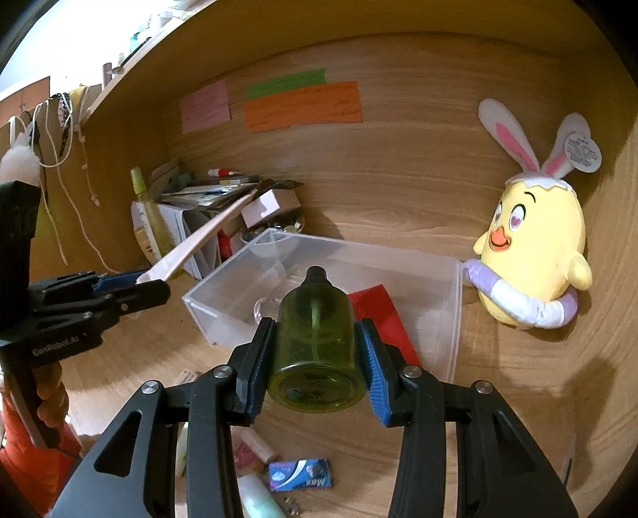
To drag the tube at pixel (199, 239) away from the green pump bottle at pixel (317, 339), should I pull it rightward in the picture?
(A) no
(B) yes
(A) no
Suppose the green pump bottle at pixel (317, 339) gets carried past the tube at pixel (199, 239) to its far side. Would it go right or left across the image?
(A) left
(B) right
(A) left
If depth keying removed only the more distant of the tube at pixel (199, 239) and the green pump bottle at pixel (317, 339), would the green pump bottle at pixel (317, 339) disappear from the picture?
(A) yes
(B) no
(B) no
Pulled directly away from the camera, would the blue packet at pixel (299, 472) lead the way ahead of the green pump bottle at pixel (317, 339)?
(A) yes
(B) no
(A) yes
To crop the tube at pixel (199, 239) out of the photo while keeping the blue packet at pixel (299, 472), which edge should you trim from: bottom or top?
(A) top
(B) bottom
(A) top
